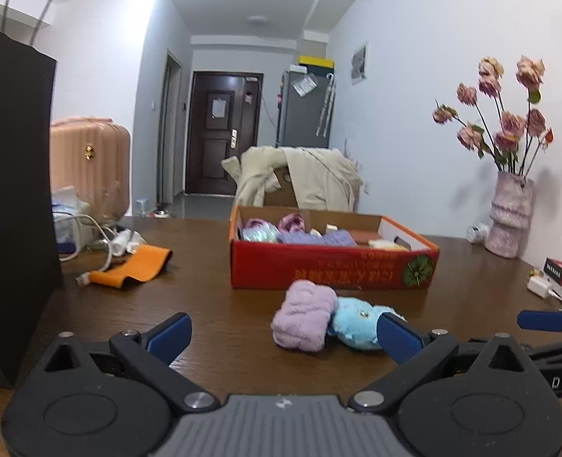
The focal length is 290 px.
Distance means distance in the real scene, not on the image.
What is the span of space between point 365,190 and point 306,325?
1.84 m

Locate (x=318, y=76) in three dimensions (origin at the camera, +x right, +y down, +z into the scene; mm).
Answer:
(390, -1630, 2799)

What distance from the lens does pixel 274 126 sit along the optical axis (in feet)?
14.59

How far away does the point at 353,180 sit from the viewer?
120.2 cm

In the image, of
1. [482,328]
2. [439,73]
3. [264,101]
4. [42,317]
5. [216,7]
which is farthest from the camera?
[264,101]

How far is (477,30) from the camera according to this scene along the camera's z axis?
0.74m

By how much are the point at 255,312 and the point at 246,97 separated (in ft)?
15.12

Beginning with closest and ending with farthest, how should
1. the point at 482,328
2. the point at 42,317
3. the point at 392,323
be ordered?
the point at 392,323 < the point at 42,317 < the point at 482,328

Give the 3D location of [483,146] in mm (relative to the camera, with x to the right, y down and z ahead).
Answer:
(564, -239, 647)

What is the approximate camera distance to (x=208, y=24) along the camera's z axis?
3.29 meters

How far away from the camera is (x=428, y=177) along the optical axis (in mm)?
1214

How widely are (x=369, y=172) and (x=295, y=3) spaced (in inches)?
92.93

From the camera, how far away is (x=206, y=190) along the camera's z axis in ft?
15.21

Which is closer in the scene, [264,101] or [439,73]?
[439,73]

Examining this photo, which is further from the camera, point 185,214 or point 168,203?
point 168,203

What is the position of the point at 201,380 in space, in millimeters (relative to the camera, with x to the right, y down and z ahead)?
(-70, 130, 221)

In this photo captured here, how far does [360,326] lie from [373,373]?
0.163ft

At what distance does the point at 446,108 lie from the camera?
0.74m

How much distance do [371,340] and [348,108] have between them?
2.49 meters

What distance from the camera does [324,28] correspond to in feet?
9.80

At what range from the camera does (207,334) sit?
28.6 cm

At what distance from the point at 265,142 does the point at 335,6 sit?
99.04 inches
